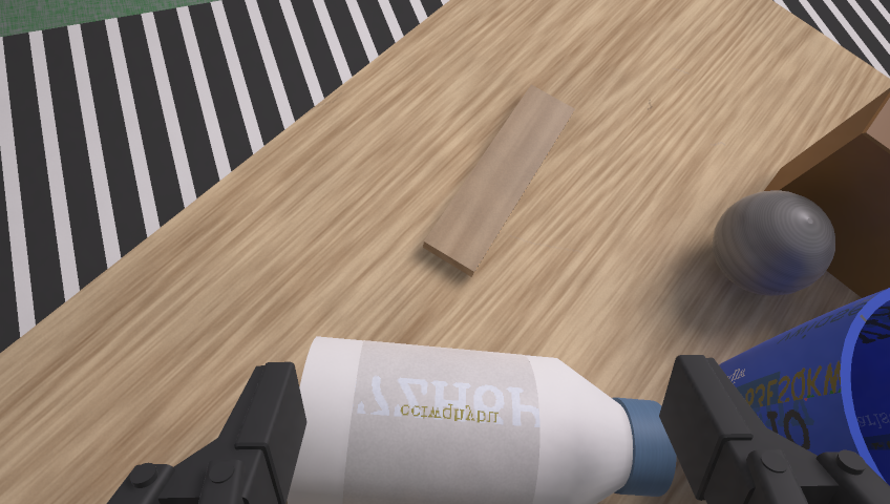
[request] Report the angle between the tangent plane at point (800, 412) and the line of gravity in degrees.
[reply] 3°
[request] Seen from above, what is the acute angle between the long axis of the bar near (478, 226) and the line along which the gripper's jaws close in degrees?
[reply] 58°
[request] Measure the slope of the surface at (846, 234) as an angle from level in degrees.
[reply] 90°
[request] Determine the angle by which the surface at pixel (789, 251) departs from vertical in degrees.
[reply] 53°
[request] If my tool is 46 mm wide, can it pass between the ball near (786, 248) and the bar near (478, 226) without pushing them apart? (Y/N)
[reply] Y
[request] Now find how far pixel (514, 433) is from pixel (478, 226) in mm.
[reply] 96 mm
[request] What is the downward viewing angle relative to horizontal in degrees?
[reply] 67°
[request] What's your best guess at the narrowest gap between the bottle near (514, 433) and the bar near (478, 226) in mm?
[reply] 40 mm
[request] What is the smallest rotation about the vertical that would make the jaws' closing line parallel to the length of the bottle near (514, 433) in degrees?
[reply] 5°
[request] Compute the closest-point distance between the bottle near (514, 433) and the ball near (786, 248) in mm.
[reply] 69 mm
